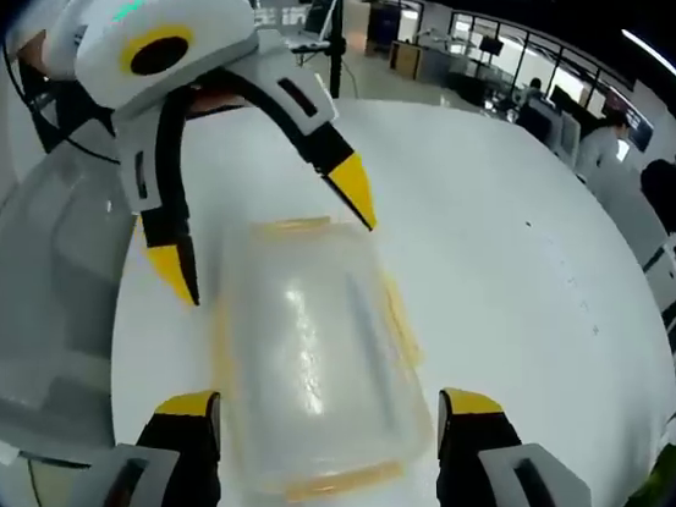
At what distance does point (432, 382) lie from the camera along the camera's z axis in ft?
0.628

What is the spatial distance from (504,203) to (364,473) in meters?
0.428

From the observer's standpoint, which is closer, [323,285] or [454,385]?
[454,385]

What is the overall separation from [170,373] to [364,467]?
180 mm

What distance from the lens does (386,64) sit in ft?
14.744

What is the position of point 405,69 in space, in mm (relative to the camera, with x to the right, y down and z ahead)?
(1259, -3400, 3752)

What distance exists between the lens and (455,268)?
0.888ft

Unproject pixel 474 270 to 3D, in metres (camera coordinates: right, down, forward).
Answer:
(0.160, 0.018, 0.272)

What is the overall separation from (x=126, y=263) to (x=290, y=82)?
11.06 inches

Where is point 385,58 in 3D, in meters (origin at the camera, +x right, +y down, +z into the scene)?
(1.075, -4.258, 4.371)

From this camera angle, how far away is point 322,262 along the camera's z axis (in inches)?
10.26

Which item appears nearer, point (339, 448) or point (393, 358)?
point (339, 448)

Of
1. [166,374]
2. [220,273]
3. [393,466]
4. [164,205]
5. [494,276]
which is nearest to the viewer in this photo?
[164,205]

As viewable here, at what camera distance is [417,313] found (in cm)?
23.3

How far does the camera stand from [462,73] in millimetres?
3471

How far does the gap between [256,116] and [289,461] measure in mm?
589

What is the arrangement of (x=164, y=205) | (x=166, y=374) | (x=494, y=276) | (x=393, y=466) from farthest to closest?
(x=494, y=276), (x=166, y=374), (x=393, y=466), (x=164, y=205)

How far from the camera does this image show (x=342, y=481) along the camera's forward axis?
0.137 m

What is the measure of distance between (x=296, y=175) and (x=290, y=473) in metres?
0.346

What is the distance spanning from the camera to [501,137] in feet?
1.972

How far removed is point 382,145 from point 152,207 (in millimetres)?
396

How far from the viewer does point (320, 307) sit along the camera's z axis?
0.751 feet

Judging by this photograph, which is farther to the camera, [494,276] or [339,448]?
[494,276]
